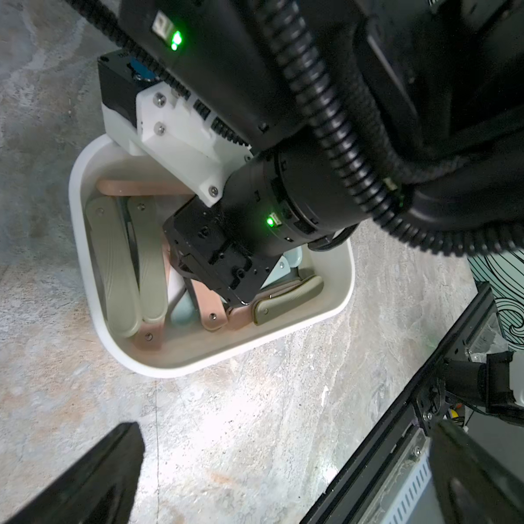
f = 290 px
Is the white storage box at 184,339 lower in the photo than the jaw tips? No.
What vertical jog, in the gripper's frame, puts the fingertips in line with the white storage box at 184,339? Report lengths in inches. Go 3.1 in down.
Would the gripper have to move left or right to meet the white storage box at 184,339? Left for the white storage box at 184,339.
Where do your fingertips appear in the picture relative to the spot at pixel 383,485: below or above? In the picture, the fingertips are above the spot at pixel 383,485.
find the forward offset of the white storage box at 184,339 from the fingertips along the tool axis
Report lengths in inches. Around 5.5 in forward.
